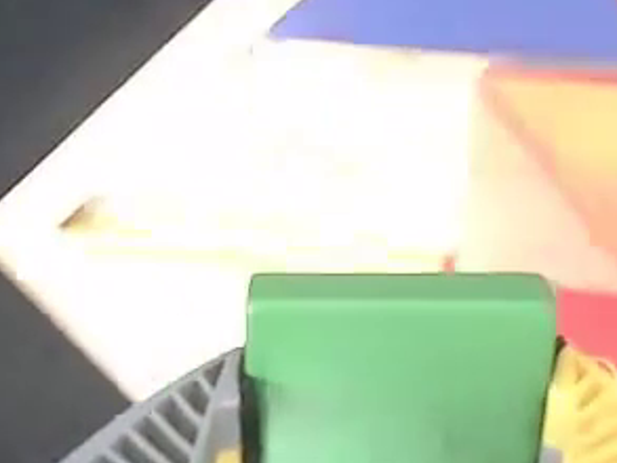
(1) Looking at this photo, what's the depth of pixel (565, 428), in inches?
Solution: 4.6 inches
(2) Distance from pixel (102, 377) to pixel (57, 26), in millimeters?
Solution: 67 millimeters
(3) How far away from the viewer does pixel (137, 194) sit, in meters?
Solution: 0.172 meters
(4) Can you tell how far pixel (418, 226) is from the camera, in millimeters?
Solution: 169 millimeters
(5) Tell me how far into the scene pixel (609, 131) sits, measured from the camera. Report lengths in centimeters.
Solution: 15.9 centimeters
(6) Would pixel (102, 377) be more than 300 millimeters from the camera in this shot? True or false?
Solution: false
